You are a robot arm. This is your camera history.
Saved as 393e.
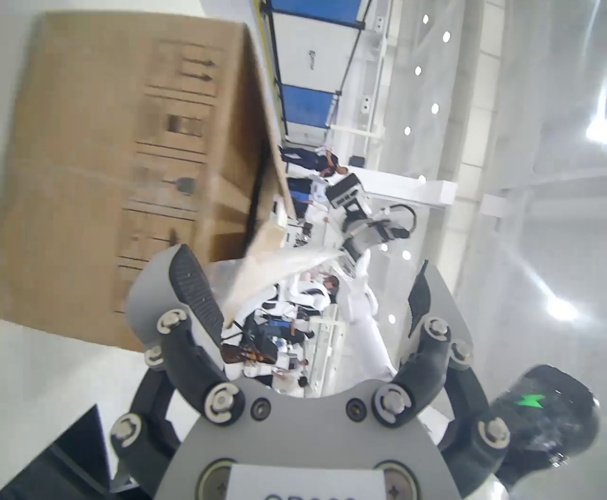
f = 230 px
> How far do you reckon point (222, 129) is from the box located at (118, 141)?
2.5 inches
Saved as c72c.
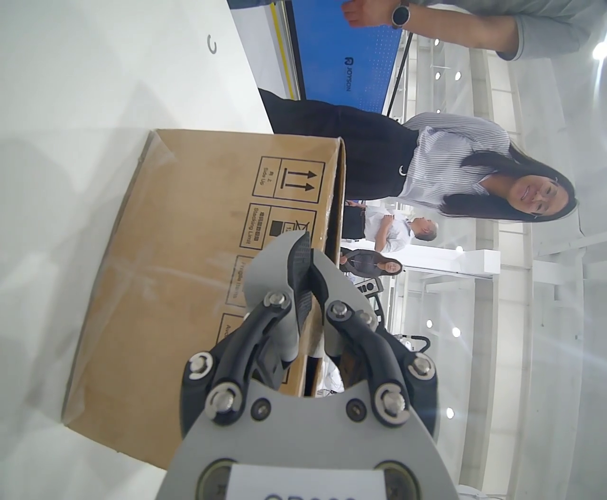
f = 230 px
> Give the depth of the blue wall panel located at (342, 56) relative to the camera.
81.3 inches
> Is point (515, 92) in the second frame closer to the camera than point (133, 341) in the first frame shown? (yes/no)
No
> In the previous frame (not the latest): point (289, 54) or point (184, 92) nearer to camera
Point (184, 92)
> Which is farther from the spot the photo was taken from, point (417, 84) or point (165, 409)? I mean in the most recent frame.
Point (417, 84)
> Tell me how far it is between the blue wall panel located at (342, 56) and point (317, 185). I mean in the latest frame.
103.7 inches
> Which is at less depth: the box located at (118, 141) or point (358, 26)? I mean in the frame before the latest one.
The box located at (118, 141)
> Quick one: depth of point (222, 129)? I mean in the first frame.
5.6 inches
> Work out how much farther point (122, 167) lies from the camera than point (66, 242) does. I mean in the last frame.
1.2 inches
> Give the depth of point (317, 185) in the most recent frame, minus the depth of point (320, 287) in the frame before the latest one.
-77.3 inches
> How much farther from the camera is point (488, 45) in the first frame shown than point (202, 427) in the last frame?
159.9 inches
